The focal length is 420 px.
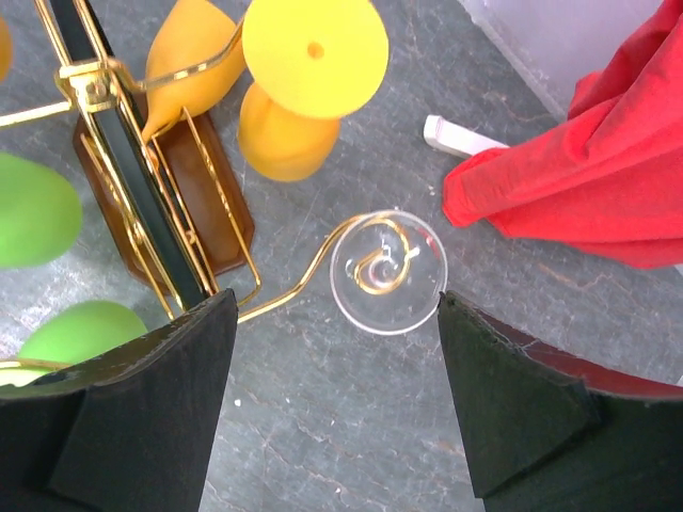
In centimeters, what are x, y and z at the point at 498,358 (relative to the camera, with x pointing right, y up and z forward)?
(3.6, -2.3, 9.4)

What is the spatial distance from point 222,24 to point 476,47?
1.105 feet

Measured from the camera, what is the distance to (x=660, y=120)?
0.24 meters

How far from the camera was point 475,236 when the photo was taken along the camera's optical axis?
0.54 metres

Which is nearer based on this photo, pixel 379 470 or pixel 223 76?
pixel 223 76

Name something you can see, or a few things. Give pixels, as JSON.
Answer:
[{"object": "clear glass", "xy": [386, 272]}]

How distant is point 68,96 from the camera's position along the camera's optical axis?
0.553ft

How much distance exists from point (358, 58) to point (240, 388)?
1.200 feet

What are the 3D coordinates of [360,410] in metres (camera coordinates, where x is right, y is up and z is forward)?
(0.022, -0.180, 0.490)

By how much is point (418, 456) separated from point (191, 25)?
0.53m

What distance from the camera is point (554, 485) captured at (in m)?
0.07

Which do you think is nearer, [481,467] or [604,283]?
[481,467]

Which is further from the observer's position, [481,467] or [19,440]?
[481,467]

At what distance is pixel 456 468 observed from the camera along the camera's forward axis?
0.52m

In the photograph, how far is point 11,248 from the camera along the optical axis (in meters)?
0.26

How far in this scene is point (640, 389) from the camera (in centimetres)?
6.7

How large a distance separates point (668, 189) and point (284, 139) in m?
0.31

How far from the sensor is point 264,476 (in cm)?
46.0
